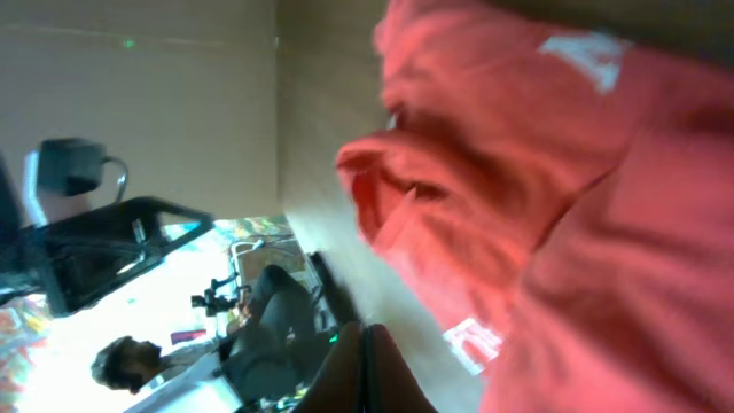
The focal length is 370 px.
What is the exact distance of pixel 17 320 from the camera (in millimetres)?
2589

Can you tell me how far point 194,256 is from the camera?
2887mm

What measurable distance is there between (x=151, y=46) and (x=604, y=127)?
33.01 inches

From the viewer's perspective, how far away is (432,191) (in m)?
0.271

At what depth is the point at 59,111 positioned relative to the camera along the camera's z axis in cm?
72.8

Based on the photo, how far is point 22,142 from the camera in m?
0.726

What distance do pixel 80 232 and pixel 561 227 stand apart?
1.070 feet

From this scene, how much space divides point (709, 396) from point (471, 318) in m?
0.152

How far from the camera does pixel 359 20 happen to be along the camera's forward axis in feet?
1.334

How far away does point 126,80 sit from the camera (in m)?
0.750

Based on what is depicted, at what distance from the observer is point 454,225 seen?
0.870ft

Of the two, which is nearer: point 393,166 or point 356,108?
point 393,166

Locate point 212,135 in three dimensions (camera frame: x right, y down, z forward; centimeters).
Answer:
(-35.0, -16.1, 85.9)

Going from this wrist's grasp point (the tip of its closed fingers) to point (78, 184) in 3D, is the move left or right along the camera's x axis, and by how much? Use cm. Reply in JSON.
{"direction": "left", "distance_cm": 24.2}

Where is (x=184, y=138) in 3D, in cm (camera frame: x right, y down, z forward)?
(-40.6, -15.2, 83.7)

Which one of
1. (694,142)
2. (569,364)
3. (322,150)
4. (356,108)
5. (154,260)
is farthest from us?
(322,150)

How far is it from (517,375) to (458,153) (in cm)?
12.7

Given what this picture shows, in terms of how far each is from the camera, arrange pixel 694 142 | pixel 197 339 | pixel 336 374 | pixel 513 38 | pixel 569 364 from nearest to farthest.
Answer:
pixel 336 374
pixel 694 142
pixel 569 364
pixel 513 38
pixel 197 339

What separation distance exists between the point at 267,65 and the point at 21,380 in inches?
121.77

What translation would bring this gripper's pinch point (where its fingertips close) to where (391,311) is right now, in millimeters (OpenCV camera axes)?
(30, 80, 307)

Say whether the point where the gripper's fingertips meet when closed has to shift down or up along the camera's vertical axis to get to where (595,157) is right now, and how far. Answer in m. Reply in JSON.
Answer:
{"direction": "up", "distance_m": 0.056}

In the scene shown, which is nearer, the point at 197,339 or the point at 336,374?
the point at 336,374

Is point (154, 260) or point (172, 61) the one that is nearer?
point (154, 260)

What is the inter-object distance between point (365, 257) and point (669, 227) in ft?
1.125

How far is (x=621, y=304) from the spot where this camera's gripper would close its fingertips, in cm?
11.0

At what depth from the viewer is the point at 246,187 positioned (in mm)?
942

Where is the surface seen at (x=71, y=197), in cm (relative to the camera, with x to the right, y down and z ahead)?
(-24.7, -0.6, 31.1)
